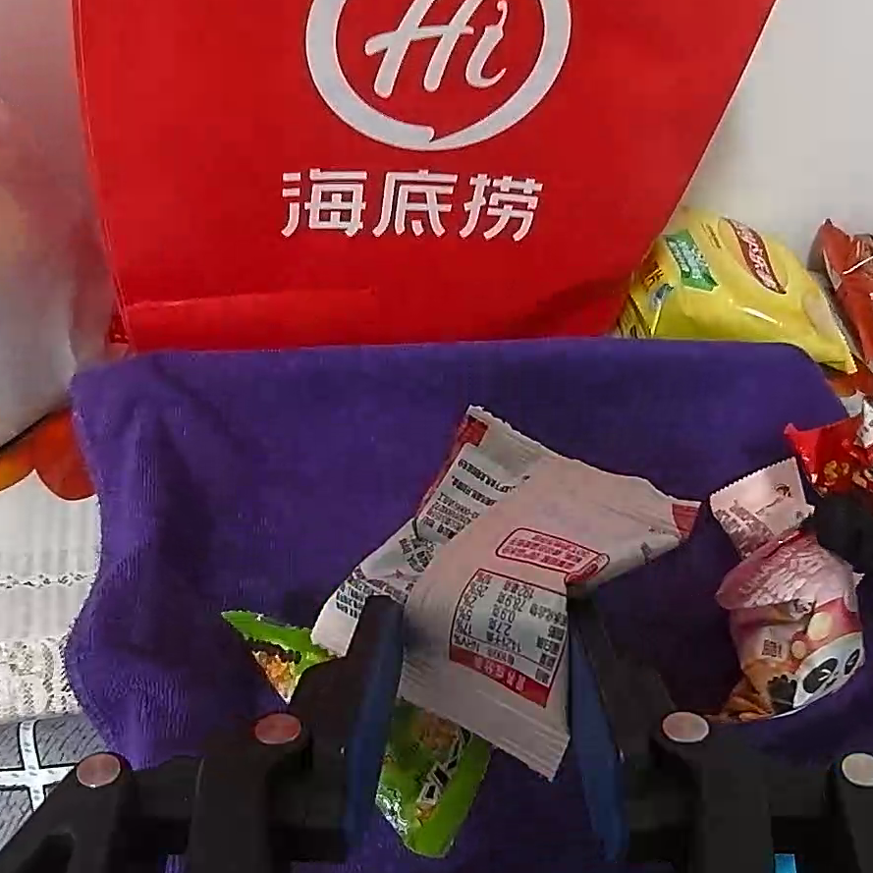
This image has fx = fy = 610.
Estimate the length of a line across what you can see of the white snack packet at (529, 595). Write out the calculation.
True size ≈ 6.2 cm
Endpoints: (458, 724), (599, 471)
Size in pixels = √((599 − 458)² + (724 − 471)²) = 290 px
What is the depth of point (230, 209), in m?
0.18
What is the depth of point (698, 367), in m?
0.28
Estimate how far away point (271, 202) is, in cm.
18.5
